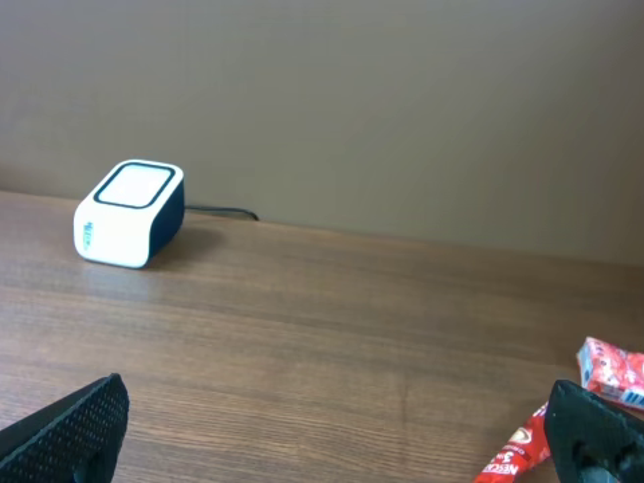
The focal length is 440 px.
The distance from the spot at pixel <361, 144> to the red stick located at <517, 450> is 411 mm.
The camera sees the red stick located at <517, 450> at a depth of 285 mm.
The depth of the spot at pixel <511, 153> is 573 mm.
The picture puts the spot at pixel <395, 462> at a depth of 296 mm.
